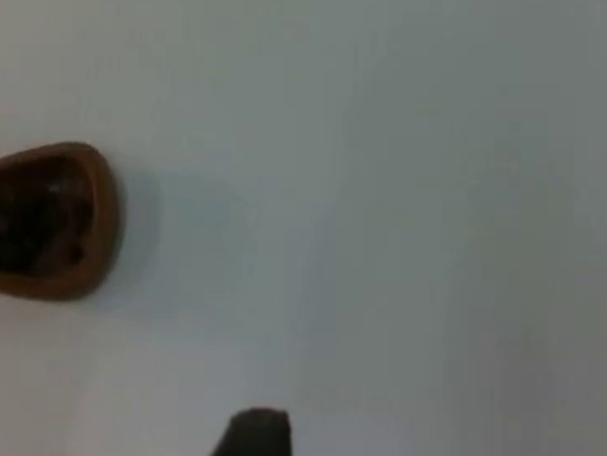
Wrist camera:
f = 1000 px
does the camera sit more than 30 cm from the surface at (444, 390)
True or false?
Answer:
True.
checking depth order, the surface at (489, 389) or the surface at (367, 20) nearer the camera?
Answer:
surface at (489, 389)
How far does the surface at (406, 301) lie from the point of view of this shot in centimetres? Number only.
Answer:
46.4
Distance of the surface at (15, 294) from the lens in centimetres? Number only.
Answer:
45.8
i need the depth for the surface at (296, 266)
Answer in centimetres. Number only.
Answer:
47.5
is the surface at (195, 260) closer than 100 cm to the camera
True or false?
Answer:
True.
